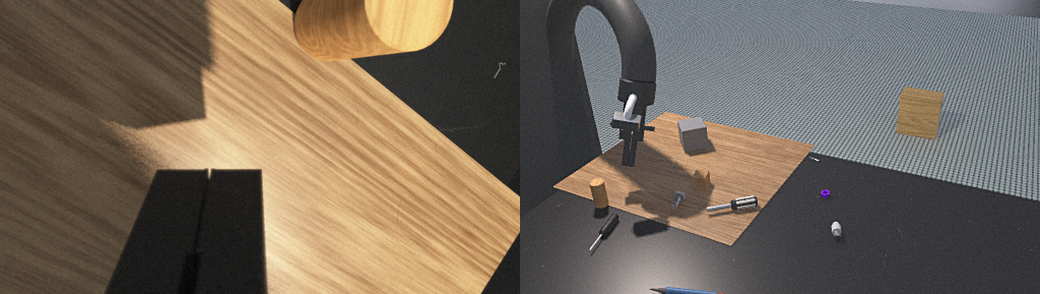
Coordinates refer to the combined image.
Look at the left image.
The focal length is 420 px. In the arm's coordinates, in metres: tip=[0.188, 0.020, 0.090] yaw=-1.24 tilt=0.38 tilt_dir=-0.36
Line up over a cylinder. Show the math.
Cylinder: at (368, 26)
Where the gripper would land: (188, 164)
Error right in the image: about 0.043 m
Error up in the image: about 0.045 m
Image right, in the arm's axes = (cos(yaw), sin(yaw)) = (cos(-1.24), sin(-1.24)) = (0.325, -0.946)
Image up, in the arm's axes = (-sin(yaw), cos(yaw)) = (0.946, 0.325)
Move = error right * image right + error up * image up = 0.043 * (0.325, -0.946) + 0.045 * (0.946, 0.325) = (0.057, -0.026) m
Goal = tip + move = (0.188, 0.020) + (0.057, -0.026) = (0.245, -0.006) m
Distance to move = sqrt(0.057^2 + (-0.026)^2) = 0.063 m
Lined up before moving (within 0.02 m)? 0.063 >= 0.02, so no
